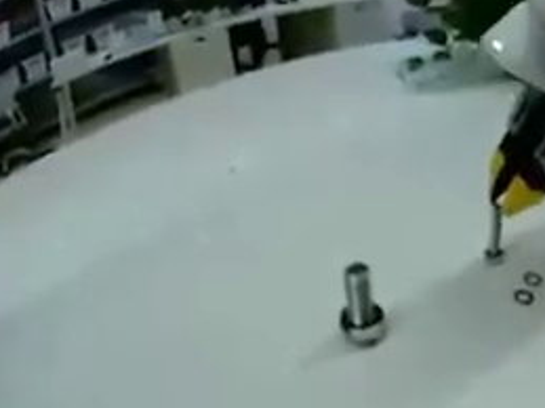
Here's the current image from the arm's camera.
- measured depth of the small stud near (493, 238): 15.4 in
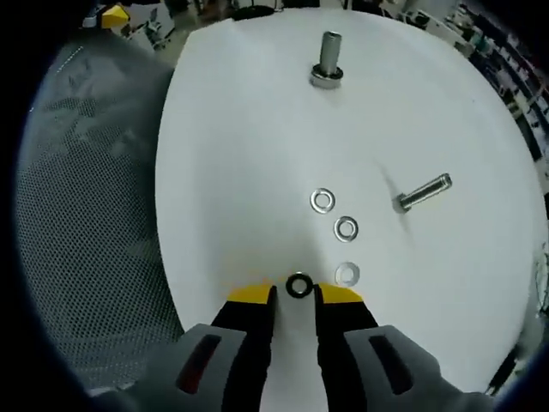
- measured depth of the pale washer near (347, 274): 4.9 in
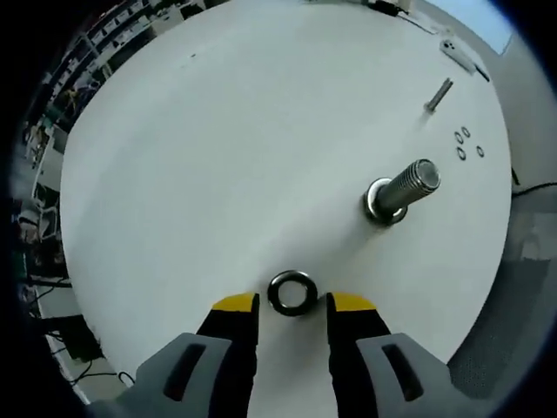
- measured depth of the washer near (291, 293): 5.1 in
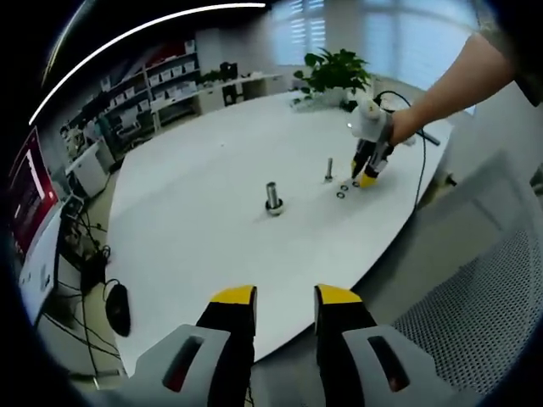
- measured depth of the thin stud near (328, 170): 16.3 in
